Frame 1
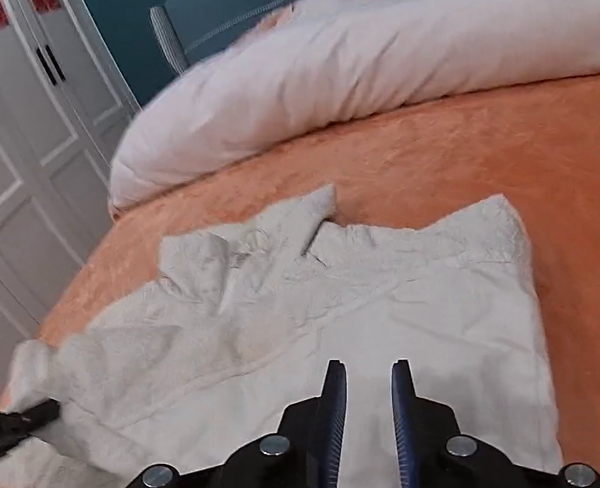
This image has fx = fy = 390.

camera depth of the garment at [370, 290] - 22.5 cm.
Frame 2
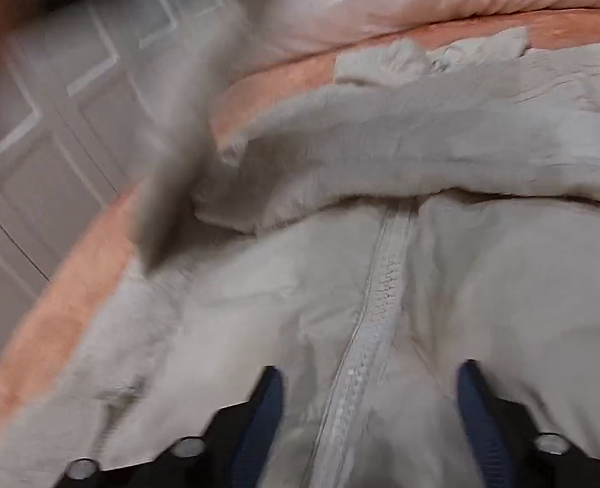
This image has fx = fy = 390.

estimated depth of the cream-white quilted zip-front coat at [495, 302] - 11.4 cm.
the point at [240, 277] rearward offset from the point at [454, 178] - 3.9 cm.
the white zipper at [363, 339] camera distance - 13.9 cm.
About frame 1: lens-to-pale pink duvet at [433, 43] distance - 51.7 cm.
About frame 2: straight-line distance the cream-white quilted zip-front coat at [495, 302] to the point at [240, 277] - 14.3 cm.
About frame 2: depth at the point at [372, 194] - 21.3 cm.
